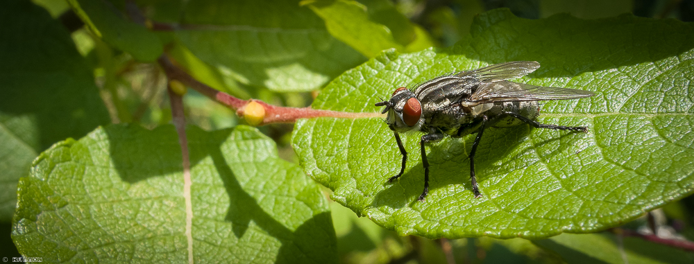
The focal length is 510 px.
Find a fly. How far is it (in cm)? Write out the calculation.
Pixel: (469, 107)
Opposite edges: (388, 126), (592, 93)
Apparent span = sqrt((592 - 388)^2 + (126 - 93)^2) = 207 px
True span: about 1.4 cm
Depth = focal length * true span / apparent span = 510 * 1.4 / 207 = 3.4 cm
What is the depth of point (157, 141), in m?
0.040
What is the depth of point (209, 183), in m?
0.039
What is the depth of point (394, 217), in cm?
3.0
